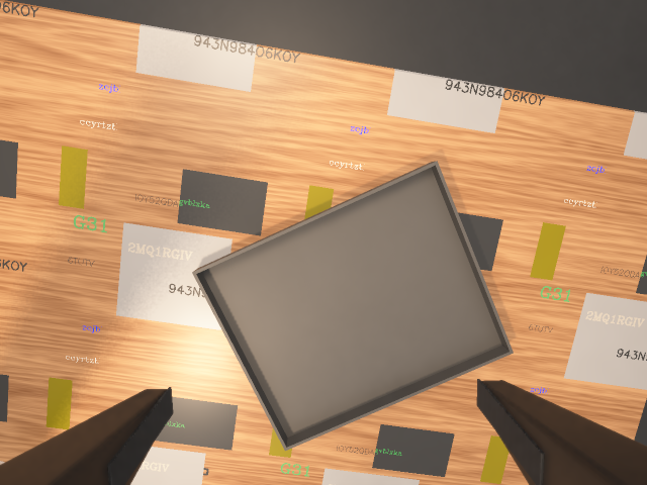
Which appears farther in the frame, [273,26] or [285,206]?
[273,26]

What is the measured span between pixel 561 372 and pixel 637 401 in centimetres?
8.8

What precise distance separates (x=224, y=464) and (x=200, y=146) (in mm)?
318

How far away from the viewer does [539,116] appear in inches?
13.83

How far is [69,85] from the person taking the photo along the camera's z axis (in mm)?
338

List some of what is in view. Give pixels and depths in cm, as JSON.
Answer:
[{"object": "tray", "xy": [356, 307], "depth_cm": 37.2}]

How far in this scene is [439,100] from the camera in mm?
347

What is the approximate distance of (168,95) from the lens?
0.341 m

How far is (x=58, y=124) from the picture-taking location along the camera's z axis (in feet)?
1.124

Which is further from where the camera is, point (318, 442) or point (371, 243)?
point (318, 442)

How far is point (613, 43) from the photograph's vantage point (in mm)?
1230

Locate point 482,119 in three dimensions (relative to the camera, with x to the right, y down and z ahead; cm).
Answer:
(14.4, -11.1, 35.1)

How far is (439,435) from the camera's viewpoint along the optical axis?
39.8cm

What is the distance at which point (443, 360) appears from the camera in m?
0.382

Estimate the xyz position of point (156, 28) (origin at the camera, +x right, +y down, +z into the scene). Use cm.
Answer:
(-14.3, -18.3, 33.2)

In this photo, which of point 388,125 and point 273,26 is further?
point 273,26

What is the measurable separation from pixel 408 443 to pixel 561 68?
131.8 centimetres

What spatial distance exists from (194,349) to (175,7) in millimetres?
1196
